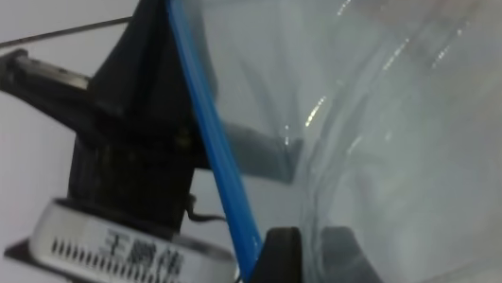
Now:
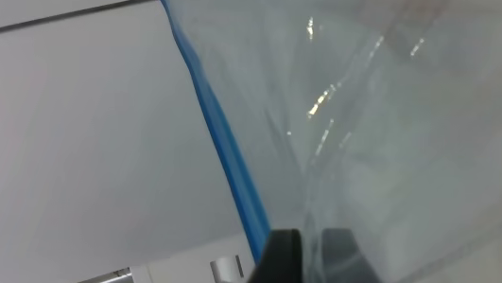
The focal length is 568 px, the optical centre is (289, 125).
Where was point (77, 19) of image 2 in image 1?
[96, 31]
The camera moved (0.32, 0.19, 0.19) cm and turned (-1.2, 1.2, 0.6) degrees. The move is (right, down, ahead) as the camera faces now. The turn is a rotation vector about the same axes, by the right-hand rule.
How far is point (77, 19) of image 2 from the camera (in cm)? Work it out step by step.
Same point in image 1: (96, 31)
Lens distortion: small
With the camera's turn undone = (96, 31) rotated by (1.2, -1.2, -0.6) degrees = (81, 20)
Shift in x = 81 - 77 = 4 px, too small to triangulate
Estimated depth ≈ 77.1 cm
